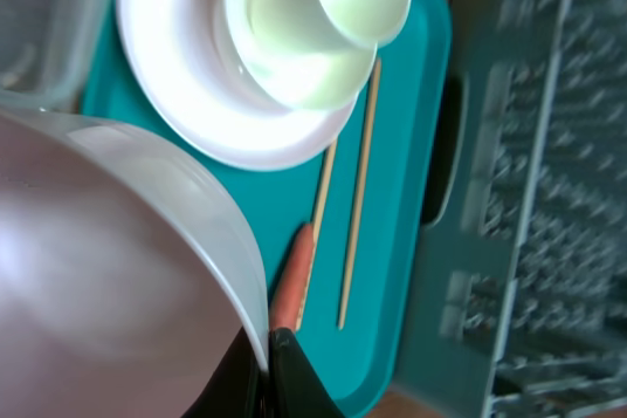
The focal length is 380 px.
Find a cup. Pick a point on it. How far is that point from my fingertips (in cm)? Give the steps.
Where the fingertips would meet: at (262, 343), depth ≈ 9.5 cm
Cup: at (303, 25), depth ≈ 21.3 cm
Ahead = object depth - fingertip depth = 21.3 - 9.5 = 11.8 cm
Right of the fingertips ≈ 2.2 cm
Down from the fingertips ≈ -13.7 cm
Straight-line distance = sqrt(ahead^2 + right^2 + down^2) = sqrt(11.8^2 + 2.2^2 + (-13.7)^2) = 18.2 cm
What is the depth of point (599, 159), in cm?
50.4
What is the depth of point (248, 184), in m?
0.283
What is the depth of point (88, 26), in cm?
21.5
